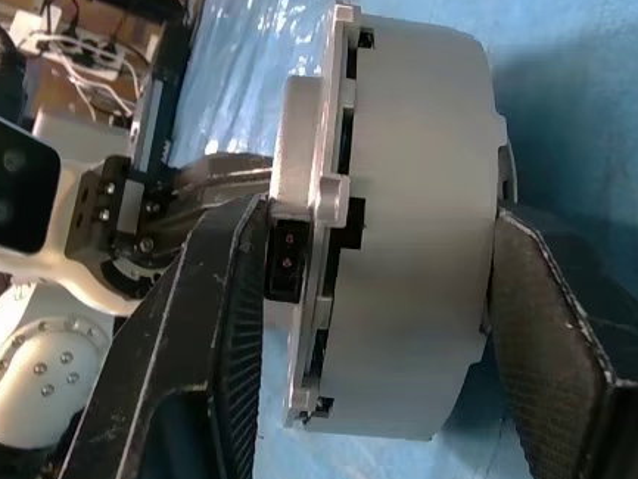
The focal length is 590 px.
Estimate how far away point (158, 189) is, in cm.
21.1
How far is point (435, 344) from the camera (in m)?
0.102
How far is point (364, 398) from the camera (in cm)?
11.0
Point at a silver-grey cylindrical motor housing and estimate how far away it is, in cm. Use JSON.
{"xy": [405, 233], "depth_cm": 9.8}
